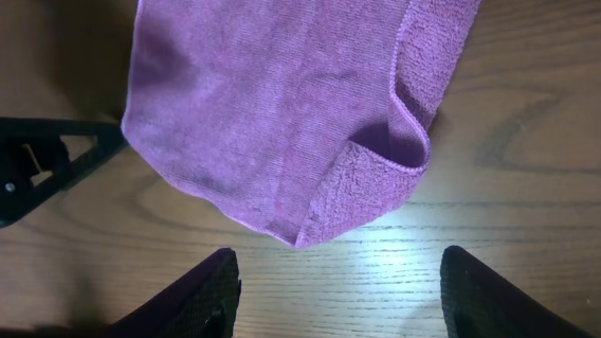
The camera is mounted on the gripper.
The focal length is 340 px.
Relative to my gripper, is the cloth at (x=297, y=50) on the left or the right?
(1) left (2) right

(1) left

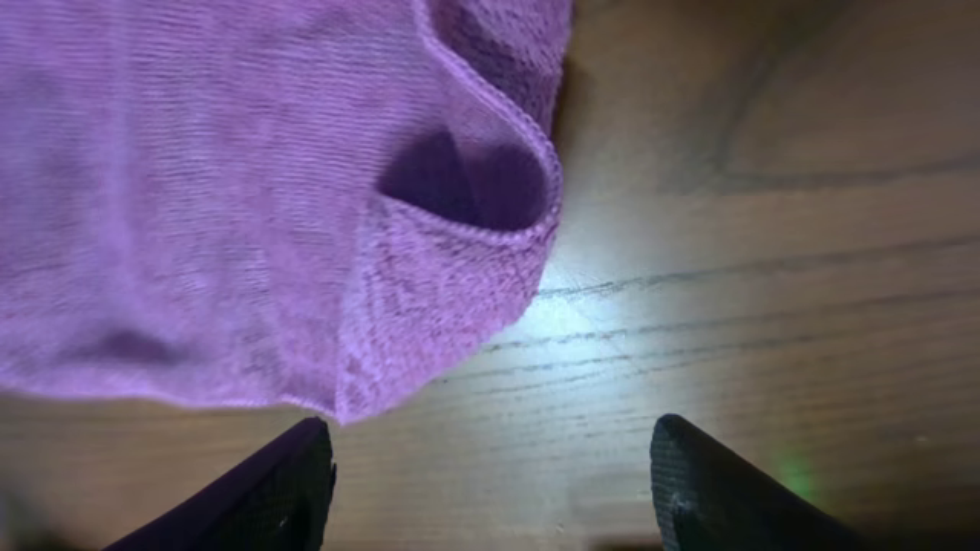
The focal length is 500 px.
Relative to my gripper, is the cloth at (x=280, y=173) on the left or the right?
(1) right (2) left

(2) left

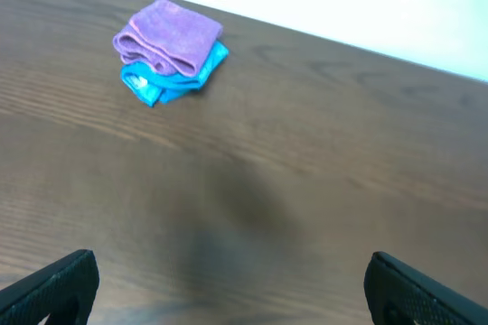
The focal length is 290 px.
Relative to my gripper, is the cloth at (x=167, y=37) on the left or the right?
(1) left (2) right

(1) left

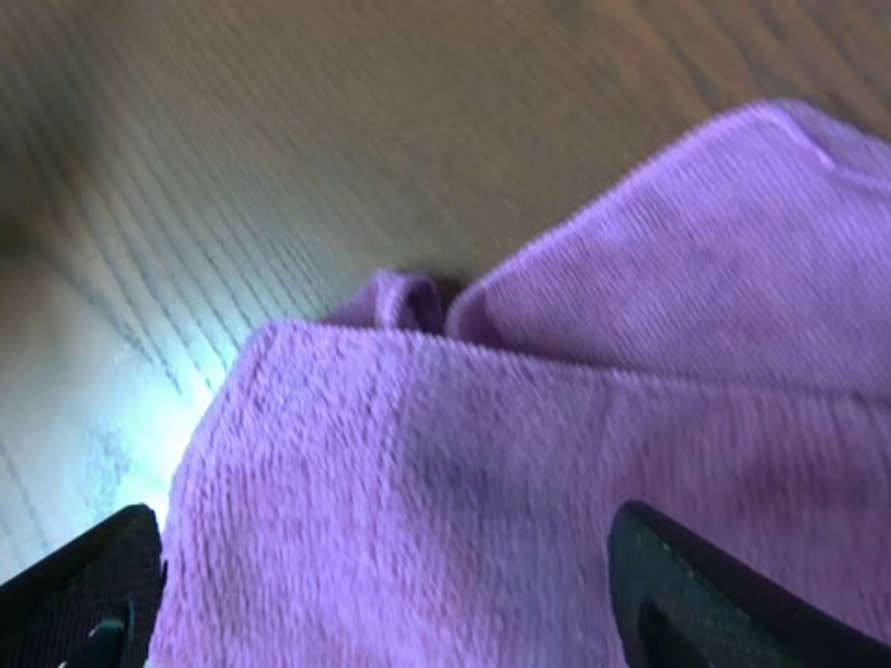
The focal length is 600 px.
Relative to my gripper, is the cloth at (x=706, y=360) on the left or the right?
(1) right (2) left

(1) right

